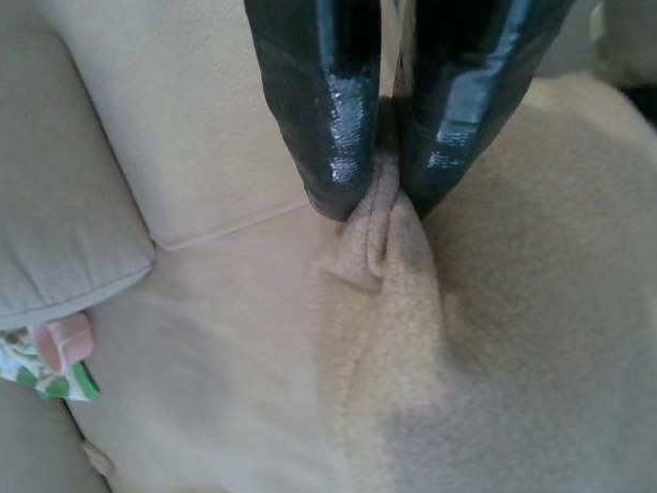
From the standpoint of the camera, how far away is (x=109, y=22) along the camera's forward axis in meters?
0.296

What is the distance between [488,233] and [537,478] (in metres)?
0.049

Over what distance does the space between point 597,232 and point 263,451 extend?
351 mm

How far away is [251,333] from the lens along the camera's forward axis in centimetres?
32.6

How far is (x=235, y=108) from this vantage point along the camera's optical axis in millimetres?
255

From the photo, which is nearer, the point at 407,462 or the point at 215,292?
the point at 407,462

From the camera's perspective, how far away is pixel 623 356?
90mm

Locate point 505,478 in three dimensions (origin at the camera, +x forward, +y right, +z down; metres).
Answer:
(0.080, 0.033, 0.043)

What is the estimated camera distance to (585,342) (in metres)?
0.086

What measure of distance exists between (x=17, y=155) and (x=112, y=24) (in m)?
0.110

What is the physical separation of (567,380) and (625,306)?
2.4 cm

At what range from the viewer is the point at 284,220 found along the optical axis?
0.265m

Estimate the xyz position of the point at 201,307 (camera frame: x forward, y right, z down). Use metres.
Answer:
(0.349, -0.102, 0.049)

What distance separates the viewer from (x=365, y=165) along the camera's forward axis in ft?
0.230

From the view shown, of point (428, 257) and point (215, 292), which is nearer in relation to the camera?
point (428, 257)

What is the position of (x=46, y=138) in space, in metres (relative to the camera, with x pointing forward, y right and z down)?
(0.314, -0.202, -0.077)

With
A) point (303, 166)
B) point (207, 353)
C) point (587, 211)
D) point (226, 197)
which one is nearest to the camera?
point (303, 166)

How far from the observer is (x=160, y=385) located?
435 millimetres

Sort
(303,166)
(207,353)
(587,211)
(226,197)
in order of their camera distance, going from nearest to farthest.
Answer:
1. (303,166)
2. (587,211)
3. (226,197)
4. (207,353)

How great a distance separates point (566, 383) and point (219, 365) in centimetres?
32.3

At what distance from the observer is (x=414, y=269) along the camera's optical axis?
0.252 ft

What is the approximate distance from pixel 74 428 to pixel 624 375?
0.781 metres

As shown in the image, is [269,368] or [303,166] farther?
[269,368]
